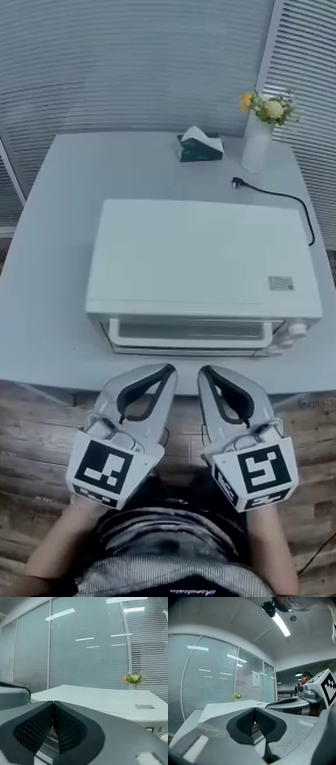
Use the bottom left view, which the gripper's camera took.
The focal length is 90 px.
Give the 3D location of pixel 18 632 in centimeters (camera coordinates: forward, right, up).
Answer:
(148.8, -149.0, 108.4)

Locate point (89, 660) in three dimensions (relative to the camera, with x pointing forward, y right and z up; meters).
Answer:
(1.124, 0.072, 0.252)

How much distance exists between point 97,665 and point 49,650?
2.516 feet

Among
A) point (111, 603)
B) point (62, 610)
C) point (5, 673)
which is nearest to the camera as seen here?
point (111, 603)

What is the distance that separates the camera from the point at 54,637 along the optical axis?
4.000ft

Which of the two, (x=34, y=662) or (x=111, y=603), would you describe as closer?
(x=111, y=603)

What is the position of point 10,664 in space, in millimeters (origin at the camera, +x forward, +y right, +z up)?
(1669, -1734, 310)

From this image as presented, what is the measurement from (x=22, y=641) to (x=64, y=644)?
107.8cm

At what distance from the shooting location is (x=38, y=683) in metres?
1.43

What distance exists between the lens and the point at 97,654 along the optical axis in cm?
108.6

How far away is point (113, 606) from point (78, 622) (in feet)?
1.69

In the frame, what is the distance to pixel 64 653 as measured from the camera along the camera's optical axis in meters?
1.21

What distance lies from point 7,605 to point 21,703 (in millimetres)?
3717

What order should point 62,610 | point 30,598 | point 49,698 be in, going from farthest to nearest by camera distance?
point 30,598 > point 62,610 > point 49,698

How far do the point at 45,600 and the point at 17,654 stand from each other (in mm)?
1333

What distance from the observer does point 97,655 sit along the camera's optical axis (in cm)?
108.6

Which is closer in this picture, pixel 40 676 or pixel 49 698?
pixel 49 698

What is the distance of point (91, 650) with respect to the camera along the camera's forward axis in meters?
1.10

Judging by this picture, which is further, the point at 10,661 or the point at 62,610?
the point at 10,661

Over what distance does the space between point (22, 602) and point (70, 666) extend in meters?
2.24

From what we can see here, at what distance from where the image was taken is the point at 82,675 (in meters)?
1.18

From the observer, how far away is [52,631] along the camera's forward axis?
3.992 ft

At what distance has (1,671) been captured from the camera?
1.87 metres
